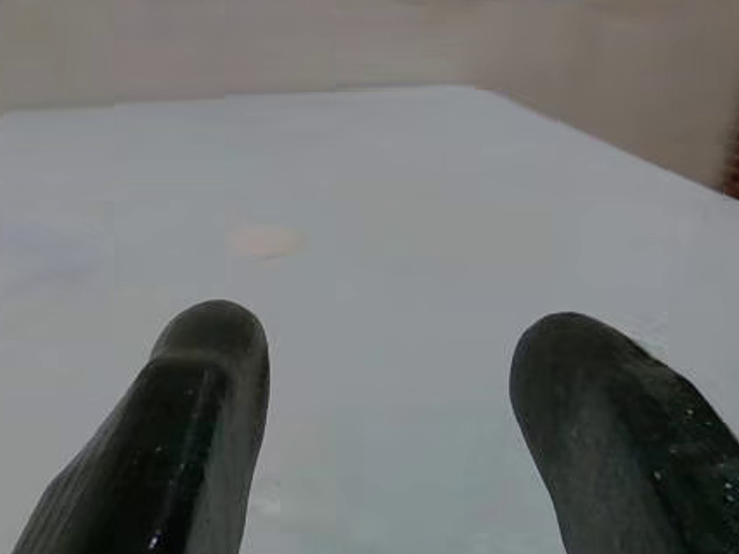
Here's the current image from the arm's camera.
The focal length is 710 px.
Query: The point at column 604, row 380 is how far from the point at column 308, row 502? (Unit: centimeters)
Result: 18.2 centimeters
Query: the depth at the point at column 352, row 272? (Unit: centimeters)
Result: 41.3 centimeters
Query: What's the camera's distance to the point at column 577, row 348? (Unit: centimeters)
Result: 9.3 centimeters
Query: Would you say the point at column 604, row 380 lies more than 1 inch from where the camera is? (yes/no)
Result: yes
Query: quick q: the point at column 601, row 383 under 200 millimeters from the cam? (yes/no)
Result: yes
